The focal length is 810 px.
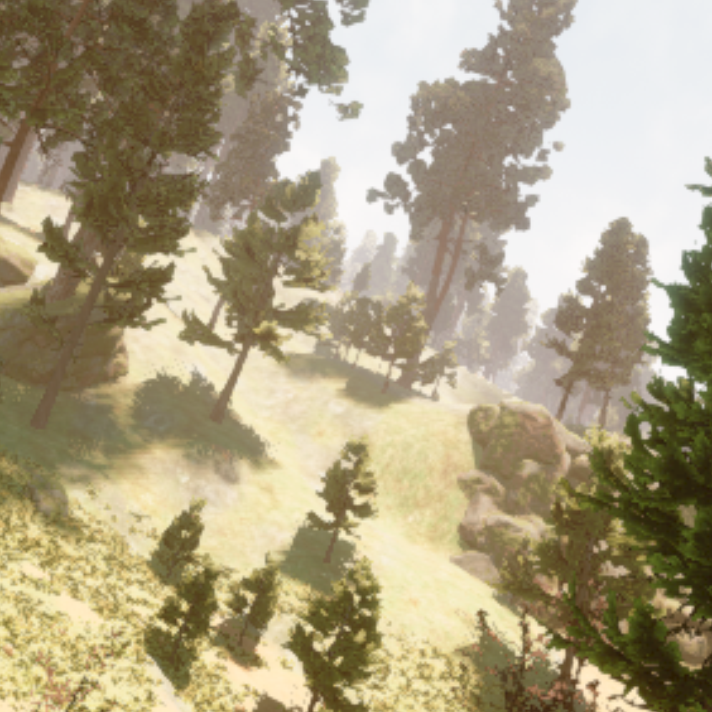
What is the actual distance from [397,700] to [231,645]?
6760 millimetres

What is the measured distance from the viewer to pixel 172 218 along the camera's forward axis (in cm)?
3950

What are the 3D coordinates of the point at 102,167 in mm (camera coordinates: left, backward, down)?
(12983, -39100, -9617)

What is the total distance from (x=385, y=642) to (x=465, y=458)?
1965cm

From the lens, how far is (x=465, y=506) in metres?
52.6

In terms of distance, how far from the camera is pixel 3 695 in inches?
856

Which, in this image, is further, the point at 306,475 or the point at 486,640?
the point at 306,475

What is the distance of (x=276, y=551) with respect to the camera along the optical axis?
4093 cm

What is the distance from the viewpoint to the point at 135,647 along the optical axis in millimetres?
26985

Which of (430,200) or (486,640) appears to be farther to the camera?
(430,200)

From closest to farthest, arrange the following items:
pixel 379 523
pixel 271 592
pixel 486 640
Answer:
pixel 271 592, pixel 486 640, pixel 379 523

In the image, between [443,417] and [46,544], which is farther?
[443,417]

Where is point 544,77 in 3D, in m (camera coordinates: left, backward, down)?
(-16.91, -73.08, -25.63)

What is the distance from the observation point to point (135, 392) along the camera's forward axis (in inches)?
1944

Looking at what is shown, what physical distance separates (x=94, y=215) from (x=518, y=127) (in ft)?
156

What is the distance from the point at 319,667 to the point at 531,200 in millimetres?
58506

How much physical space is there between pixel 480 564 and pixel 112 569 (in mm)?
24268

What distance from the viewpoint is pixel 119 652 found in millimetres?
26351

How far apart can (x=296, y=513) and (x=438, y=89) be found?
138 ft

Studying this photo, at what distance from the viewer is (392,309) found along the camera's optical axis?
63.7 meters

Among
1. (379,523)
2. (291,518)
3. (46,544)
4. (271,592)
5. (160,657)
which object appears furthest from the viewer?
(379,523)

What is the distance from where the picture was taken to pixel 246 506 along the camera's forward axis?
43443mm

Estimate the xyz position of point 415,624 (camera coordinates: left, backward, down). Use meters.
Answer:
(-2.40, -39.31, 11.81)
